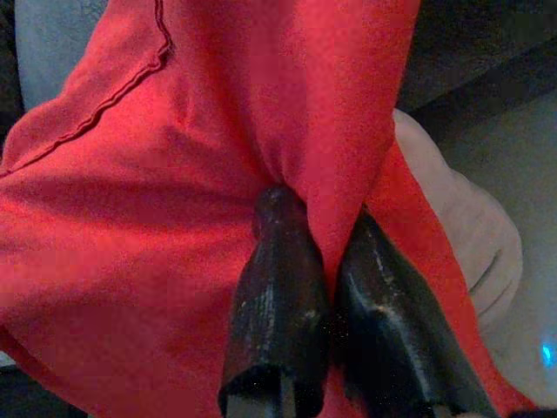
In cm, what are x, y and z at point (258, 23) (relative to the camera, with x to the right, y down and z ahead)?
(-0.4, -3.7, 7.2)

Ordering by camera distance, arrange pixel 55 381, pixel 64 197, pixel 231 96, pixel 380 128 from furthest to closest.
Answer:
1. pixel 55 381
2. pixel 64 197
3. pixel 231 96
4. pixel 380 128

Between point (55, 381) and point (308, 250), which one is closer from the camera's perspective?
point (308, 250)

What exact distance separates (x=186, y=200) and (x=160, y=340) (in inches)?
1.80

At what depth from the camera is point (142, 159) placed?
101 millimetres

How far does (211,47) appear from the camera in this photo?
0.082 metres

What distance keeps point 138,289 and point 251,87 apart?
6.8cm

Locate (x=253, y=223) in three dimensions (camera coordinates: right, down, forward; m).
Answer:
(-0.006, 0.006, 0.093)

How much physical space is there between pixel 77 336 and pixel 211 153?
8.3 cm

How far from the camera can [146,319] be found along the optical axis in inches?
4.19

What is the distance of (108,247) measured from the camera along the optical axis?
0.348ft

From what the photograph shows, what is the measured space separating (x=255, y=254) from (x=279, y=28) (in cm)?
4.5

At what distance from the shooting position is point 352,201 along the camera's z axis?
2.42 inches

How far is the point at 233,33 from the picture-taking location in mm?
77

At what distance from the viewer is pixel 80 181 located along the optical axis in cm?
10.9

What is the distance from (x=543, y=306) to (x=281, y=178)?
0.403 meters

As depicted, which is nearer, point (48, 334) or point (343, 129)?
point (343, 129)

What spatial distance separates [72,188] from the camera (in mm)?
111

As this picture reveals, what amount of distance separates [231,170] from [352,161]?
0.045 meters

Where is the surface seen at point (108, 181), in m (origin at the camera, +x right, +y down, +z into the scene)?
(-0.052, -0.006, 0.106)

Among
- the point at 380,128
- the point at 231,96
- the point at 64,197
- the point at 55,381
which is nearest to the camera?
the point at 380,128

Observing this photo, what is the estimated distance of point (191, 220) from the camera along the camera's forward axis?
10.4 cm

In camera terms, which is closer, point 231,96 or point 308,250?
point 308,250
